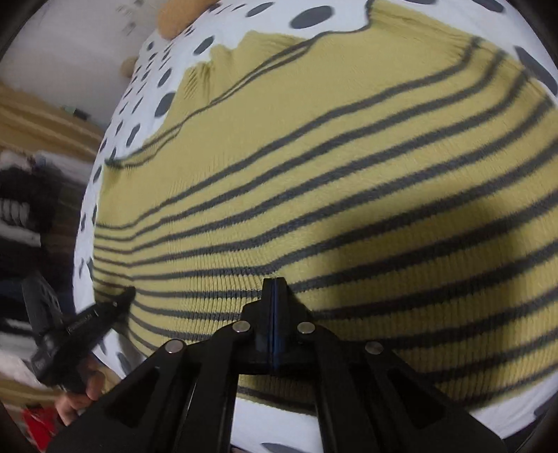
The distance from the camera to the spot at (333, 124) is 11.3 cm.
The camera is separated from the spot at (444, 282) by 7.2 cm.
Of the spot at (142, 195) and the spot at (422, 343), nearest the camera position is the spot at (422, 343).
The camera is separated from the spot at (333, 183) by 10.7 cm.
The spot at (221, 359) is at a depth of 6.2 cm.
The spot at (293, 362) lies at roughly 6.8 cm from the camera.
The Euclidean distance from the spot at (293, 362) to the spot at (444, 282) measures 7.2 cm.
